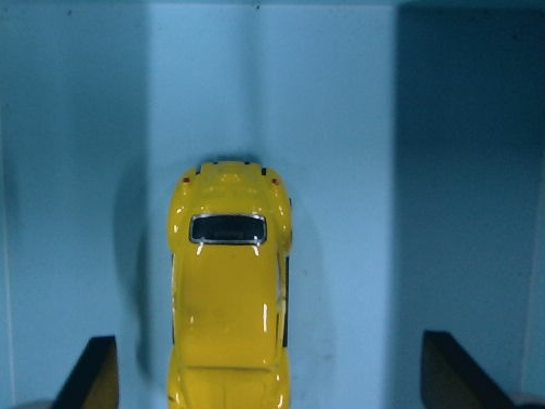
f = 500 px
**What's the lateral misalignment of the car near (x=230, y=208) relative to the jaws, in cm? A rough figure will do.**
left by 1 cm

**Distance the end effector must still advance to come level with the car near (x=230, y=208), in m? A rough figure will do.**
0.02 m

